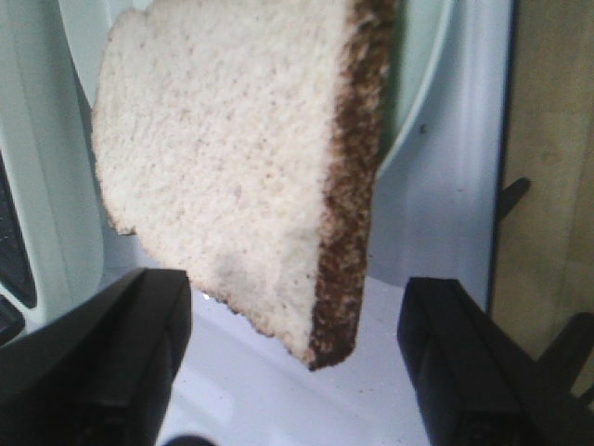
(1) What's the range from the camera to the spot at 470,177, in millimetres? Answer in JSON.
Solution: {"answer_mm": 130}
(2) Is the camera closer to the spot at 336,319 than to the slice at 232,166? Answer in JSON.
Solution: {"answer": true}
(3) What's the range from the camera to the spot at 190,329, in millimetres? Answer in JSON.
Solution: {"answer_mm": 115}
